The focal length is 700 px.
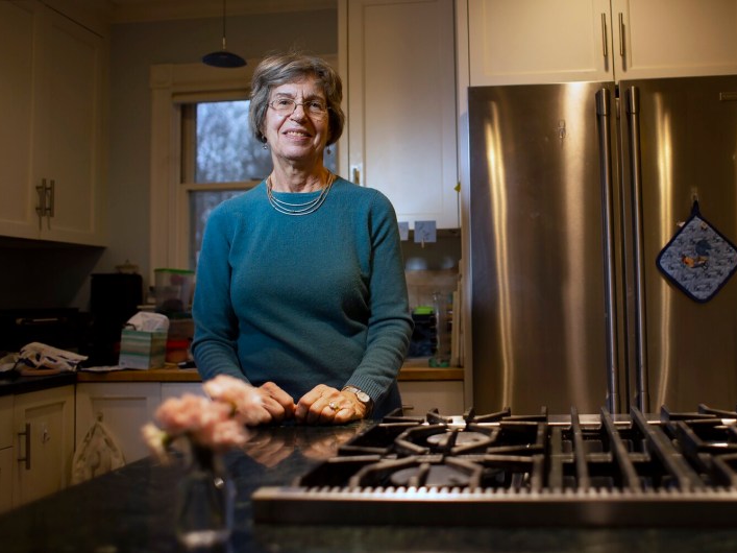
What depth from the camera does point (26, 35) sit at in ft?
9.19

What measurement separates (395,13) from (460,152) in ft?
2.06

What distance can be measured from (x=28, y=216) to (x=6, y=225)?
0.42 ft

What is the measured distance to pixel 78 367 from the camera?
267 centimetres

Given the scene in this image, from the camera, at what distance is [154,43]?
340 cm

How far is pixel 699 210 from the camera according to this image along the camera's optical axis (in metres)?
2.14

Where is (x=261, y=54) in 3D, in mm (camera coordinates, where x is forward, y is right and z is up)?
(3338, -509, 1050)

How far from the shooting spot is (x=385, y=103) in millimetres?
2766

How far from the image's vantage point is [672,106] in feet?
7.10

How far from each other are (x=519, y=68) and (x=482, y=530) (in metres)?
2.07

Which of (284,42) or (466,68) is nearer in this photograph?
(466,68)

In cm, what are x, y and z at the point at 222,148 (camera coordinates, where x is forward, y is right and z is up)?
(345, -71, 63)

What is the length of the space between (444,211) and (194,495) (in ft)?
7.57

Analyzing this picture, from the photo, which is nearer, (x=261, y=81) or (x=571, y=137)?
(x=261, y=81)

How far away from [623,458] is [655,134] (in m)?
1.71

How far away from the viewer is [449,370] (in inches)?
97.0

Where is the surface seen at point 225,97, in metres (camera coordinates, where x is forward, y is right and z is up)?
(3.37, -0.68, 0.86)

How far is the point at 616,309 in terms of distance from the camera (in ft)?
7.00

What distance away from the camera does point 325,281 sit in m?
1.39

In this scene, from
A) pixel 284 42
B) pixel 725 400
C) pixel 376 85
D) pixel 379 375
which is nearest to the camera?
pixel 379 375

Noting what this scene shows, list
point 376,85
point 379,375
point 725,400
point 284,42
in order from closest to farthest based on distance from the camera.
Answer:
point 379,375, point 725,400, point 376,85, point 284,42

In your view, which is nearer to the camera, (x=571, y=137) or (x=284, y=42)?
(x=571, y=137)

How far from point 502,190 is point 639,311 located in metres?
0.55
